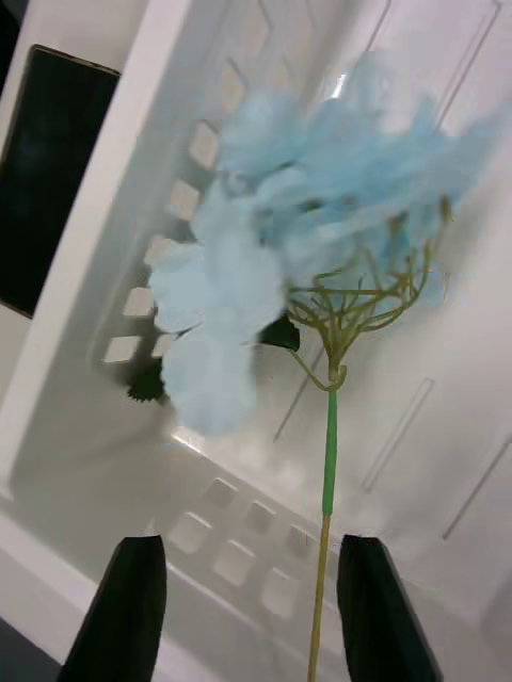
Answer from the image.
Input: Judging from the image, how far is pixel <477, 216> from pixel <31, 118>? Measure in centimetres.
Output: My estimate is 28.2 centimetres.
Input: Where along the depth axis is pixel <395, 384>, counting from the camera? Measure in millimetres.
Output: 229 millimetres, roughly.
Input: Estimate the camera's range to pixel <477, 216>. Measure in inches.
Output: Somewhere near 8.4 inches.
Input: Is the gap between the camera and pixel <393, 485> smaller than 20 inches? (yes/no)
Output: yes
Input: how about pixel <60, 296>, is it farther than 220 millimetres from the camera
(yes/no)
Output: no
